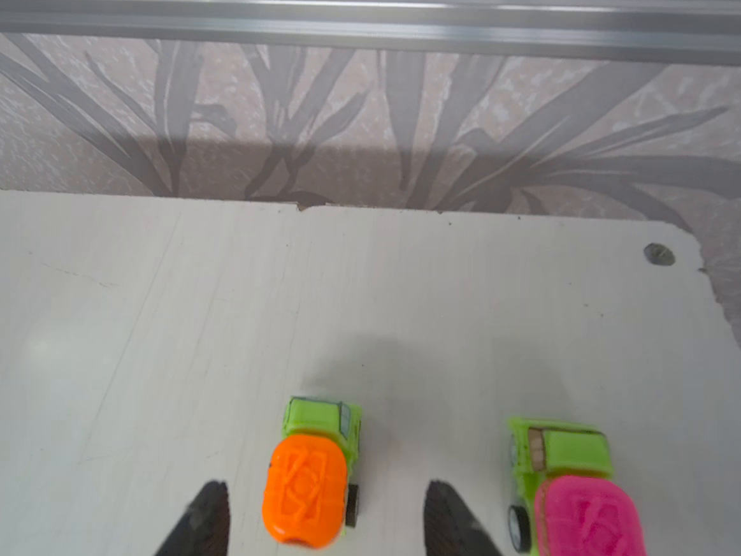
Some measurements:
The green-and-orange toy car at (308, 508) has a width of 2.6 centimeters.
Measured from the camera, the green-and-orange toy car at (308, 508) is 12.9 centimeters away.
